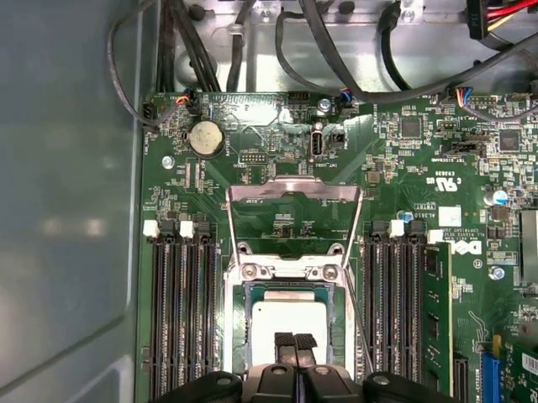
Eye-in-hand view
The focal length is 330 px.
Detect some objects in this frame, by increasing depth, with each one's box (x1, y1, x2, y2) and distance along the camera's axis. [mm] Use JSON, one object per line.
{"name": "black cable", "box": [298, 0, 538, 104], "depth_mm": 145}
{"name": "green motherboard", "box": [136, 92, 538, 403], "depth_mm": 164}
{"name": "black cable", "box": [462, 104, 538, 123], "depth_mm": 182}
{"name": "blue connector slot", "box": [482, 353, 501, 403], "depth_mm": 183}
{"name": "black RAM slot", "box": [388, 241, 406, 374], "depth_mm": 191}
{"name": "black RAM slot", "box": [378, 243, 392, 371], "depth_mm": 192}
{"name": "metal CPU socket bracket", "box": [223, 175, 362, 374], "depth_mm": 192}
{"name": "black RAM slot", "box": [363, 243, 377, 362], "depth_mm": 192}
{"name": "black RAM slot", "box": [169, 243, 183, 390], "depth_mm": 195}
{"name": "black RAM slot", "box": [203, 240, 216, 374], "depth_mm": 196}
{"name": "black RAM slot", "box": [182, 241, 198, 382], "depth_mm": 196}
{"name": "black RAM slot", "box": [150, 241, 164, 400], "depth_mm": 196}
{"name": "black cable", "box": [377, 1, 411, 91], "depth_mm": 205}
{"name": "black cable", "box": [168, 0, 221, 92], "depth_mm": 215}
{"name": "black cable", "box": [226, 0, 256, 92], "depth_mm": 217}

